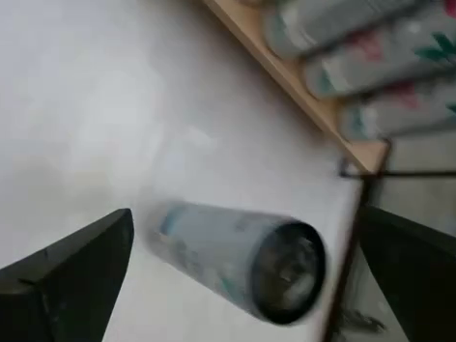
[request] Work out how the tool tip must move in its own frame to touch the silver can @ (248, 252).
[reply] Right: 0.7 centimeters; down: 3.6 centimeters; forward: 3.7 centimeters
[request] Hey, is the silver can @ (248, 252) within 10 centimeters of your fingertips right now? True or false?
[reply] True
